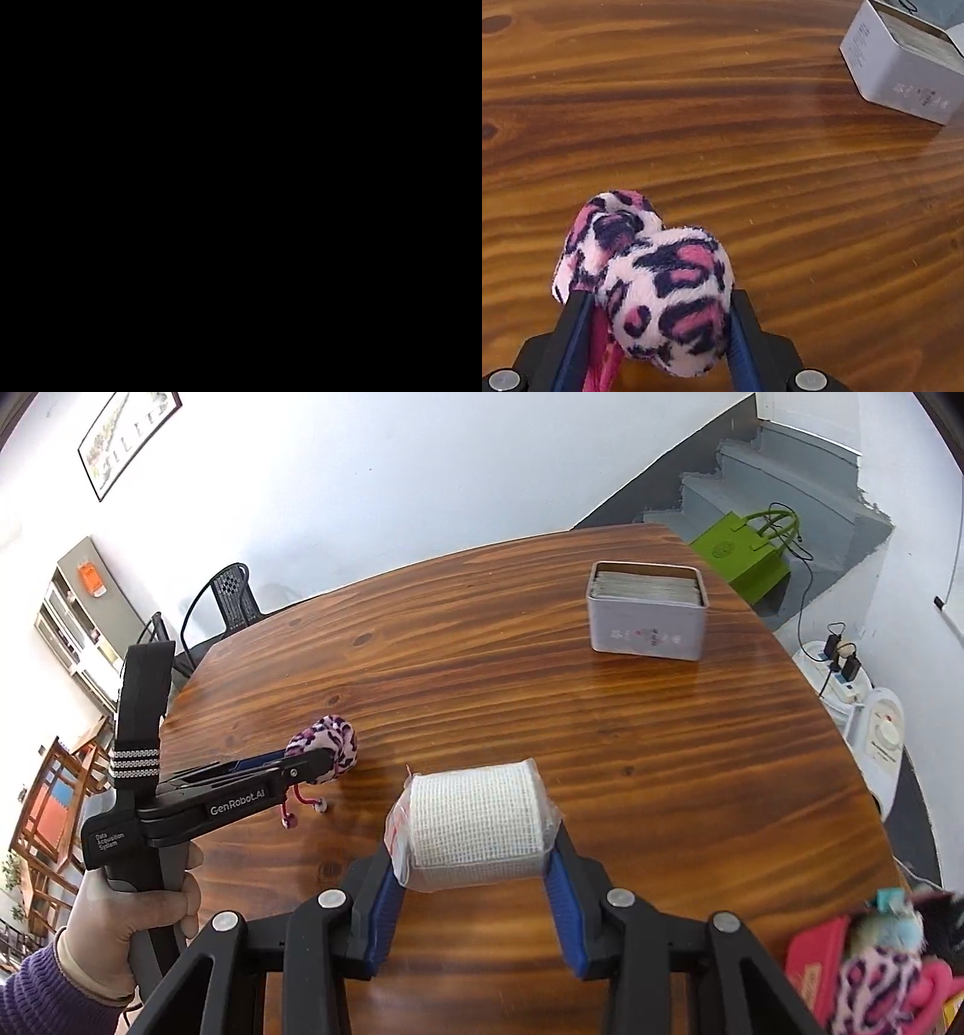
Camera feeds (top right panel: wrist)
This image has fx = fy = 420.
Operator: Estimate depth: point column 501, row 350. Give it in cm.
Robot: approx. 14.7 cm
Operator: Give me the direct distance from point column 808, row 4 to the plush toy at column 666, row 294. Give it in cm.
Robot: approx. 39.7 cm
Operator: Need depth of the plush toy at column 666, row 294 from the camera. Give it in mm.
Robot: approx. 106 mm
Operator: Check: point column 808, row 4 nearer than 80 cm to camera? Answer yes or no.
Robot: yes
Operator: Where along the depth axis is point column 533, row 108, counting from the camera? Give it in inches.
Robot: approx. 8.8 in
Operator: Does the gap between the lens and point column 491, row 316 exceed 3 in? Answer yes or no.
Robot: yes
